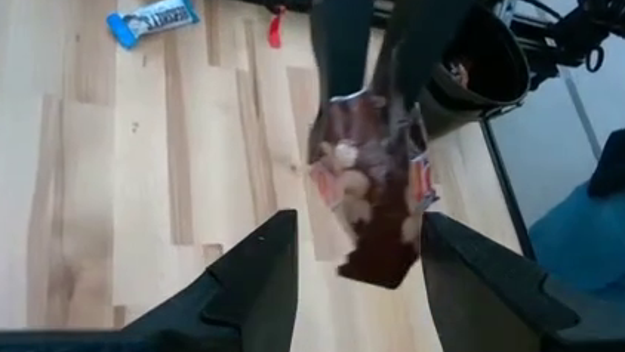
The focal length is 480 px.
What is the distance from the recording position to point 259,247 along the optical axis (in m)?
0.085

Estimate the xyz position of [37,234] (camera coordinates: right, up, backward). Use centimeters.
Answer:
(-20.3, -4.3, -35.8)

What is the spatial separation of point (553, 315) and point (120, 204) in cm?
37.9

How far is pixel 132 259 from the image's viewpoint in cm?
38.0

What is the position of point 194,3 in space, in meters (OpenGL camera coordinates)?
(-0.127, 0.186, -0.506)

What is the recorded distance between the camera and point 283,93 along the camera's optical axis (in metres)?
0.510

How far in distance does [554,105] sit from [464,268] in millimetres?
2517

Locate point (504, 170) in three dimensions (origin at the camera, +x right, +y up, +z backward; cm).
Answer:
(24.7, 0.7, -61.4)

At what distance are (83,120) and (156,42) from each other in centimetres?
11.1

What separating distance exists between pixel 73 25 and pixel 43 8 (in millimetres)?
30

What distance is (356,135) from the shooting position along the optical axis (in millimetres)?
96

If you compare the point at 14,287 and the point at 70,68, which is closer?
the point at 14,287

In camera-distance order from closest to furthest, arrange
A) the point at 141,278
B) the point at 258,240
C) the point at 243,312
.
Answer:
the point at 243,312, the point at 258,240, the point at 141,278

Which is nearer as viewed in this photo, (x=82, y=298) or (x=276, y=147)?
(x=82, y=298)

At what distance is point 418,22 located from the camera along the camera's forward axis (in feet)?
0.329

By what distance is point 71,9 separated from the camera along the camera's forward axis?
1.443 feet

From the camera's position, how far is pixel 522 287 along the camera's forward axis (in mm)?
71

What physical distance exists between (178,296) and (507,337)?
0.047 metres

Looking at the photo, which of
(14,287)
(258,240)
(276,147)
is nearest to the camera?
(258,240)

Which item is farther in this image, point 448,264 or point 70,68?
point 70,68

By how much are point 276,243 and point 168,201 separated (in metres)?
0.344

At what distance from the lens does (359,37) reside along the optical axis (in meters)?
0.101

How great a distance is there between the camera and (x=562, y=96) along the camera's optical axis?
2.359 m
